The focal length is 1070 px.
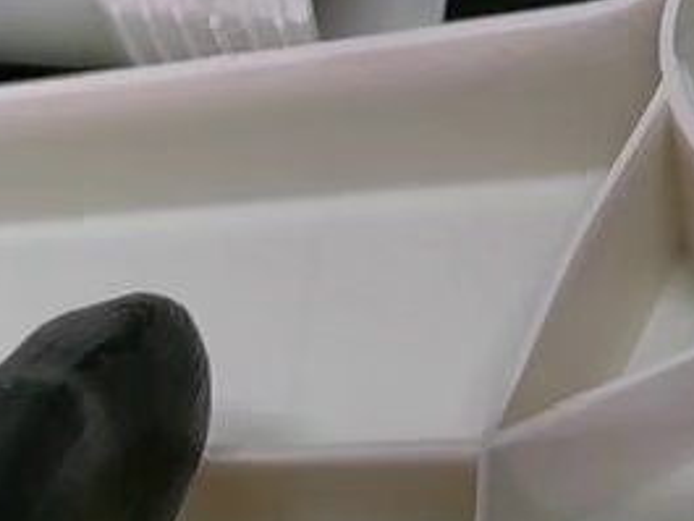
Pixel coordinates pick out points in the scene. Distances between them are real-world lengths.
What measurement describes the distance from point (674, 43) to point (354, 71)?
0.039 m

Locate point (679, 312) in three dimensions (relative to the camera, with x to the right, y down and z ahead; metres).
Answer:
(0.038, 0.006, 0.119)

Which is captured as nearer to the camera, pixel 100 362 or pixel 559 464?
pixel 100 362

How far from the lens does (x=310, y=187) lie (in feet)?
0.464

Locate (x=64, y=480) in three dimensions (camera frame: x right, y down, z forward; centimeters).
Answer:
(-1.9, 1.5, 7.4)

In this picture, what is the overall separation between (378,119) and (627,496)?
54 millimetres

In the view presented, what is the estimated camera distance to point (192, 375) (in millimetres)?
101

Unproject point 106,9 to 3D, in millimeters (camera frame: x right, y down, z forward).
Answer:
(-36, -38, 161)

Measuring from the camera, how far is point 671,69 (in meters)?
0.111

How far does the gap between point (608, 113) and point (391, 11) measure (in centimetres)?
4.6

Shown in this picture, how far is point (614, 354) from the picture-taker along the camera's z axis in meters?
0.118

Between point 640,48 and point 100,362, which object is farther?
point 640,48

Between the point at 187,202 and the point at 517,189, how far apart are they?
0.046 meters

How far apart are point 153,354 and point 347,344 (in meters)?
0.044

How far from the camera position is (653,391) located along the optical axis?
0.106 meters

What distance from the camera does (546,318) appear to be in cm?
11.1

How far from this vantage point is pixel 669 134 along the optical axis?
11.3 cm

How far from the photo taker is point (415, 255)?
0.134 meters

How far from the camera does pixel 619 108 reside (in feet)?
0.404
